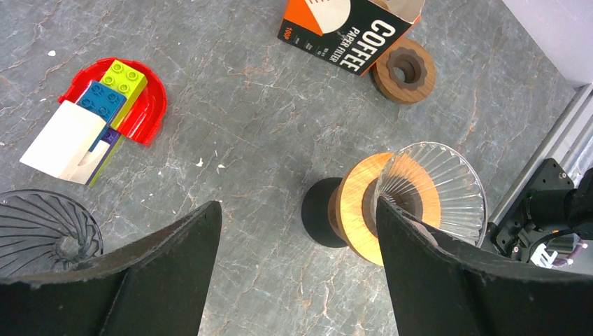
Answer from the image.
please estimate depth for the point at <558, 218>
[millimeters] A rough figure will do. Just the number. 438
What's the range from the camera to the point at <182, 187>? [millimeters] A rough figure will do. Just the number. 356
Which has more distance from the camera: the point at <508, 213> or the point at <262, 138>? point at <508, 213>
